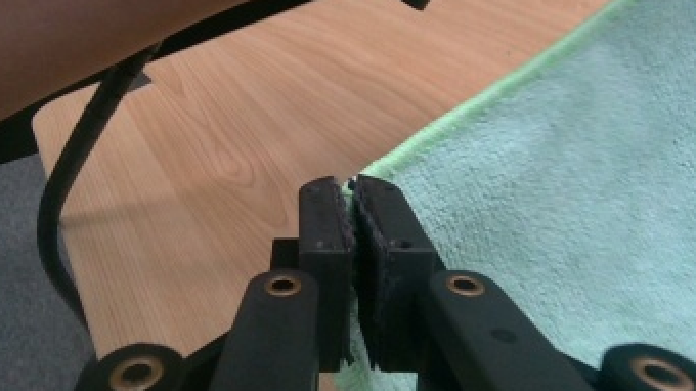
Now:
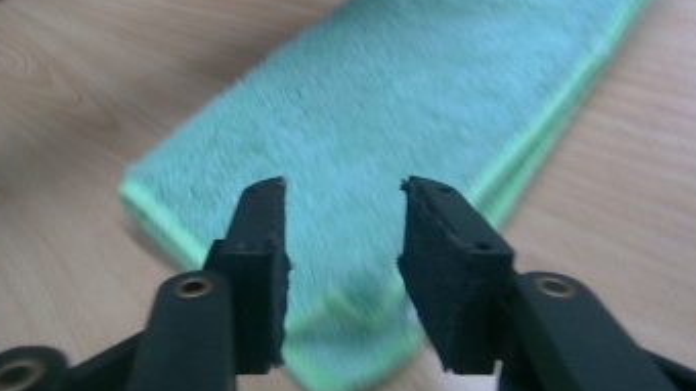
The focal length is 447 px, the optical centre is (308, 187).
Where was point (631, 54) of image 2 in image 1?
out of view
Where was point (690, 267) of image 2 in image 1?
out of view
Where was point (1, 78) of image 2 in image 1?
[221, 187]
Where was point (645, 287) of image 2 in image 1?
out of view
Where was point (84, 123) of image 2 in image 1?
hidden
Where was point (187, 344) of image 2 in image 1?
on the gripper
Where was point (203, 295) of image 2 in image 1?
on the gripper
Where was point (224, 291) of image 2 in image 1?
on the gripper
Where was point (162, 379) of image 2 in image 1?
on the gripper
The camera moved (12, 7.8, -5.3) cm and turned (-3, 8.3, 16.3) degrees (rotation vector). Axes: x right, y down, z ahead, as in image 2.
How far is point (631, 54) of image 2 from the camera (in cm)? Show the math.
In image 1: out of view, so can't triangulate
Estimated depth ≈ 19.1 cm
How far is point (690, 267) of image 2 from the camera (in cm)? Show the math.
In image 1: out of view, so can't triangulate
Estimated depth ≈ 13.1 cm
